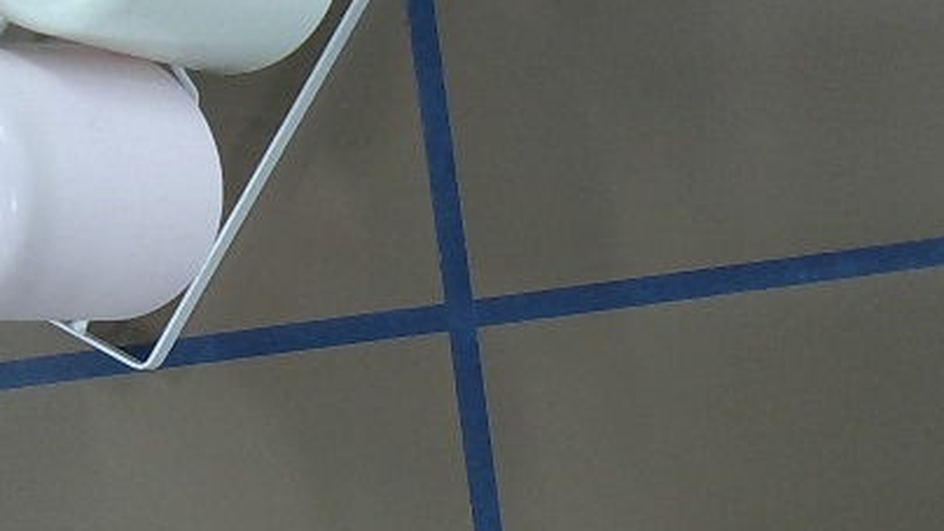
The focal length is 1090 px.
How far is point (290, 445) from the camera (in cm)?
38.9
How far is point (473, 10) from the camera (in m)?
0.384
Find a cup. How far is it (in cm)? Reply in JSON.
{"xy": [33, 183], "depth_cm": 23.1}
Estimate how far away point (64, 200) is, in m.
0.240
